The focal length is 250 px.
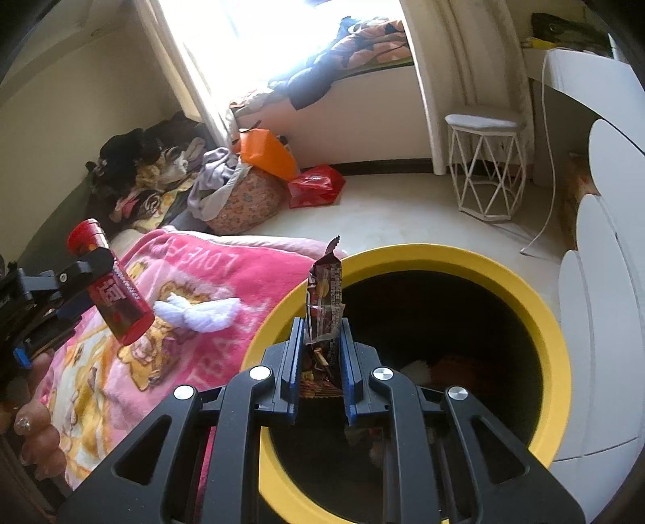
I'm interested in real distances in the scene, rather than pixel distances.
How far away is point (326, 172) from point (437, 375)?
1.42 m

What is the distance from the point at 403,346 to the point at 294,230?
3.680 ft

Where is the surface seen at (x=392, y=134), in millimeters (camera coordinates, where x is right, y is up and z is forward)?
(405, 736, 1218)

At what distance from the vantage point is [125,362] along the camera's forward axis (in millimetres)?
302

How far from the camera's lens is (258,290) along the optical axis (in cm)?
31.9

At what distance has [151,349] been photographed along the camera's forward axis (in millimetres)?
314

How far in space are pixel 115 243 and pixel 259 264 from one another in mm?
1508

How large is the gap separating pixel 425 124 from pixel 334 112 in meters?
0.53

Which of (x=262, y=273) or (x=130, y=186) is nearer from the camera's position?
(x=262, y=273)

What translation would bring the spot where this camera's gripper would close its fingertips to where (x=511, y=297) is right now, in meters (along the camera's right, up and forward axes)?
(0.168, 0.007, 0.040)

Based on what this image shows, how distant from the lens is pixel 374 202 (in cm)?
128.4

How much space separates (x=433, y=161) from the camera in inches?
38.48

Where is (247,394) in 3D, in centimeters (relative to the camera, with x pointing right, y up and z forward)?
(-2.2, -4.0, 6.6)

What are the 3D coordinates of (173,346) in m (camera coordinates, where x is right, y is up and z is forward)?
(-0.198, -0.109, 0.277)

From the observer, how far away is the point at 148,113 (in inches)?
69.47

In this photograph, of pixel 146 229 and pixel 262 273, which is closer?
pixel 262 273

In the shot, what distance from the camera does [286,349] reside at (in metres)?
0.10

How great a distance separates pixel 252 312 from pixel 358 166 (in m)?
1.43

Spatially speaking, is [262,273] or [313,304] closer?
[313,304]

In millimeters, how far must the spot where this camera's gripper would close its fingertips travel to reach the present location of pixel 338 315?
24

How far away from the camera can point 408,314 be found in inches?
10.55

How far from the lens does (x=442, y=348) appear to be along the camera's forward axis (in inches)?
11.32

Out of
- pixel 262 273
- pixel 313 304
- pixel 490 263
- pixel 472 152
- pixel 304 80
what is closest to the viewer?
pixel 313 304

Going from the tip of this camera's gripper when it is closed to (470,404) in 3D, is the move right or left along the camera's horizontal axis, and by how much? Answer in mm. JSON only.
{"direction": "right", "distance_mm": 45}

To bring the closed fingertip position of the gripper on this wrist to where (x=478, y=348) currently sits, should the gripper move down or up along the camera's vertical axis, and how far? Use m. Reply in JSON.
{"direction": "down", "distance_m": 0.061}

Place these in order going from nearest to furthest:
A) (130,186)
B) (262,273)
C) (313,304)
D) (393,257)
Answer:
(313,304) → (393,257) → (262,273) → (130,186)

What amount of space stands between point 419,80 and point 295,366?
1.11m
